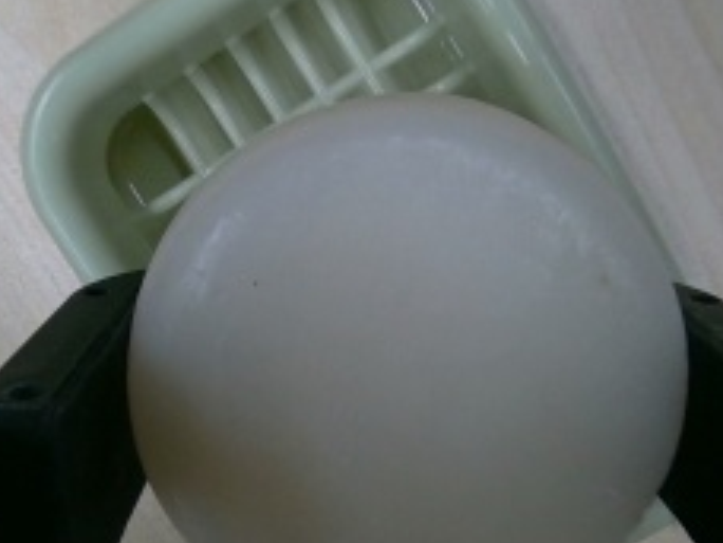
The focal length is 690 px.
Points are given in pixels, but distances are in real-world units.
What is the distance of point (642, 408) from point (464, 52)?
0.064 meters

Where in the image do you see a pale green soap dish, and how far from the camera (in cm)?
(128, 90), 10.9 cm

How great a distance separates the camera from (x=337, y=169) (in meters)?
0.072

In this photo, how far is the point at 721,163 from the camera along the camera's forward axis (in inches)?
5.67

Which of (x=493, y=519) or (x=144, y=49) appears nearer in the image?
(x=493, y=519)

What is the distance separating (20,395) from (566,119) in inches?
3.43

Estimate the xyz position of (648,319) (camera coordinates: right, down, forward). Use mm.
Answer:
(31, 5, 76)

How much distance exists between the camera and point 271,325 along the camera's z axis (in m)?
0.073

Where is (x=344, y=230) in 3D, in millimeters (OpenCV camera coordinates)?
(-2, -4, 72)

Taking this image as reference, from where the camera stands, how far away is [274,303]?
7.2cm

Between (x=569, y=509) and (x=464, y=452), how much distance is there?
0.55 inches

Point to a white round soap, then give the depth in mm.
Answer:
(410, 373), 73 mm

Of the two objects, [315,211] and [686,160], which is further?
[686,160]

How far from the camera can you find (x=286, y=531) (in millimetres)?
77

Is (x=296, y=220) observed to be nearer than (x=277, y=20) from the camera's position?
Yes

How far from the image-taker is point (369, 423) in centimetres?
7.4

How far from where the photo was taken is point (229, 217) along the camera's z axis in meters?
0.072

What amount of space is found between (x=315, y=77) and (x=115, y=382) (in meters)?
0.067

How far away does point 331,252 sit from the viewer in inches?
2.82
